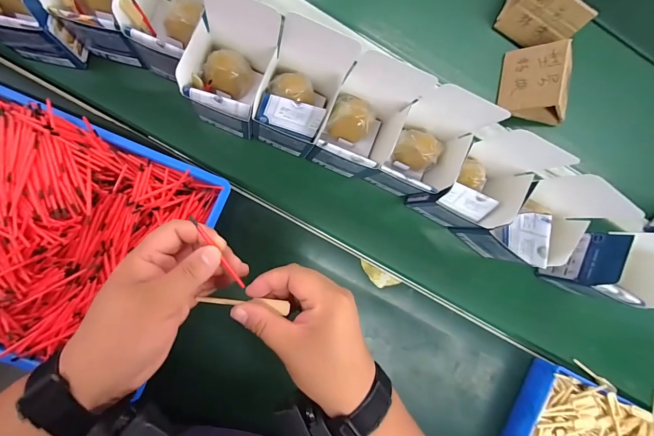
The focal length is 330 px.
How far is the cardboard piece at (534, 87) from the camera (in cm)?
50.7
